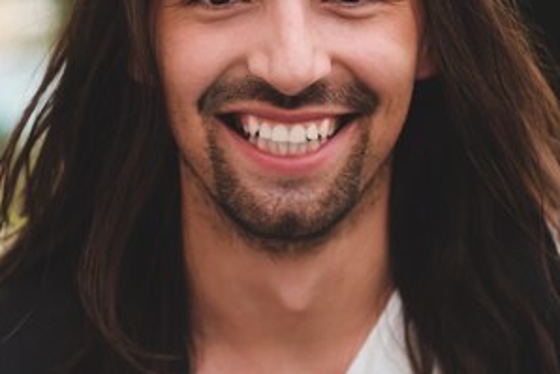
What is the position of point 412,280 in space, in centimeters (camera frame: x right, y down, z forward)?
(20, 14, 226)

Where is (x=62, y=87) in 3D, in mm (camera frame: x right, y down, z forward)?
(-333, -153, 2357)

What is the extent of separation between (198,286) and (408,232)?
33 centimetres

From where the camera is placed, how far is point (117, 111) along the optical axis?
2.37 metres

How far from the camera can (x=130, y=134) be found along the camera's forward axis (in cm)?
235

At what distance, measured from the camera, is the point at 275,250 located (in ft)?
7.22

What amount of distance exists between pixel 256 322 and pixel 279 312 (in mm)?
40

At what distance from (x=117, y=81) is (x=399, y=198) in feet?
1.55

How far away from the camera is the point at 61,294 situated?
2.25m

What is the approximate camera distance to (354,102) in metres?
2.11

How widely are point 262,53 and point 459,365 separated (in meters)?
0.50

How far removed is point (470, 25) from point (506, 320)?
44 cm

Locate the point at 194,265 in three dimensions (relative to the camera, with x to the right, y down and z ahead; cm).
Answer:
(-13, 12, 230)

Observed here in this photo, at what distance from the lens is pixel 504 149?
226 centimetres

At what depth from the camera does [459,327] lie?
2.15 m

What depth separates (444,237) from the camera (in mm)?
2274

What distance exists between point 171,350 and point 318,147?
14.8 inches

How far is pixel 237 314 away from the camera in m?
2.26
